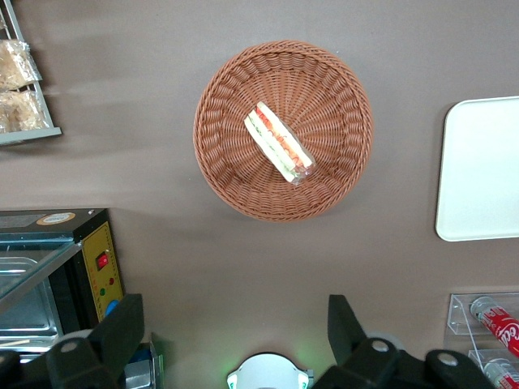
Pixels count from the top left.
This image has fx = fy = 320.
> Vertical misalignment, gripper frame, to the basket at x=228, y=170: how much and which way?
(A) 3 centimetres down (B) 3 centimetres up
B
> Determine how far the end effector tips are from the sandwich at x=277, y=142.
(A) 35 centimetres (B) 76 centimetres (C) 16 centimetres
A
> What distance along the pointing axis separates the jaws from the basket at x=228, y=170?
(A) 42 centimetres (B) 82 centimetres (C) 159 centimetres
A
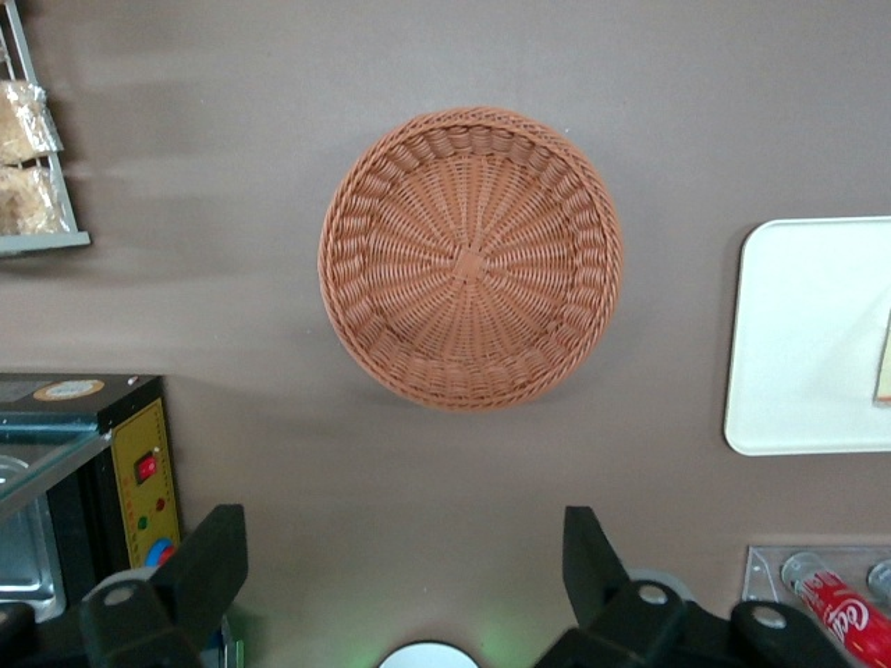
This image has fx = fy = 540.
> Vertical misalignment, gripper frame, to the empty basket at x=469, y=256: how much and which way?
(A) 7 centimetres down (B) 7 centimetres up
B
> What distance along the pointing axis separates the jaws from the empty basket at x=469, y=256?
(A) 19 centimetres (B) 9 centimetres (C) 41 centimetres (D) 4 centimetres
C
